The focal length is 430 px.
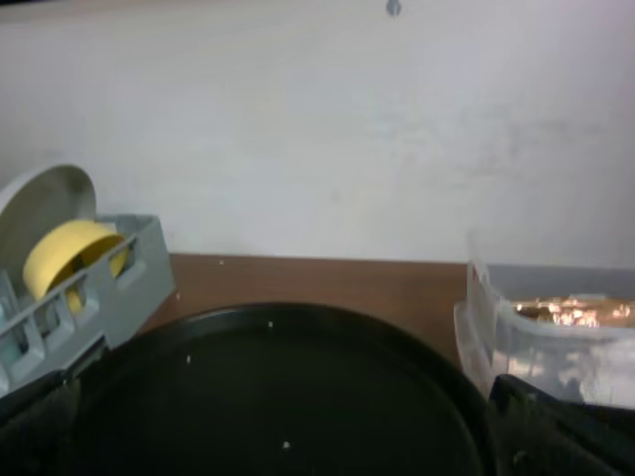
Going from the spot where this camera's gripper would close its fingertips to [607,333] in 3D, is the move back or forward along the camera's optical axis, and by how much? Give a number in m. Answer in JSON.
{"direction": "forward", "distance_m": 0.198}

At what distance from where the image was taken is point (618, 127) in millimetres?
538

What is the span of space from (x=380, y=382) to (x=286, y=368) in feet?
0.297

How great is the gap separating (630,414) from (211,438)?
0.307 meters

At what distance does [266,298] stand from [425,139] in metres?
0.292

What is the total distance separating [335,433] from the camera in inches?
13.63

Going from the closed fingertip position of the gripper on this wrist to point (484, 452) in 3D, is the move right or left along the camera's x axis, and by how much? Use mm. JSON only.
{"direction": "right", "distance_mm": 128}

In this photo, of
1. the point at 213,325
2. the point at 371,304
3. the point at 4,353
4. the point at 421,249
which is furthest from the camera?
the point at 421,249

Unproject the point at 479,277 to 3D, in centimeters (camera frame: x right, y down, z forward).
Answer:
(14.0, 3.4, 38.7)

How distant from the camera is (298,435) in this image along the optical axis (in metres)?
0.343

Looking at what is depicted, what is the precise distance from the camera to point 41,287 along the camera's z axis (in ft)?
1.327

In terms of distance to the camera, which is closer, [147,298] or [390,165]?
[147,298]

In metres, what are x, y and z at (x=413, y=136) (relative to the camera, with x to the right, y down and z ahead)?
(0.124, -0.132, 0.573)

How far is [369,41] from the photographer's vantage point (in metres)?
0.538

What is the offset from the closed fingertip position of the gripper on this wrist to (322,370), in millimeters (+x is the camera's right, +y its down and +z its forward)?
(12, 94, 322)

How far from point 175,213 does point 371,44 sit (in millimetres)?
377

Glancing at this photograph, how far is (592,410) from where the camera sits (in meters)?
0.322

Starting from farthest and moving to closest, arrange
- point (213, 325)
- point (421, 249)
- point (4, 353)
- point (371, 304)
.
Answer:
1. point (421, 249)
2. point (371, 304)
3. point (213, 325)
4. point (4, 353)

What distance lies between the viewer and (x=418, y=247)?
62.7 cm

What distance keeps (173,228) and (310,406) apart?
0.410 meters

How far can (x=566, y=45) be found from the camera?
0.513m

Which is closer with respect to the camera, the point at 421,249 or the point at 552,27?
the point at 552,27

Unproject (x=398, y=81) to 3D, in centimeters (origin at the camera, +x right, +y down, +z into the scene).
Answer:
(10.1, -19.8, 55.0)

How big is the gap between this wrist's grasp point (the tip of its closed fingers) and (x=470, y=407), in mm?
302

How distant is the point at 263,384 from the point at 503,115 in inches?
16.85

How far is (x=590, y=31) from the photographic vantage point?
50.5 cm

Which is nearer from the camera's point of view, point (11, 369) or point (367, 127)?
point (11, 369)
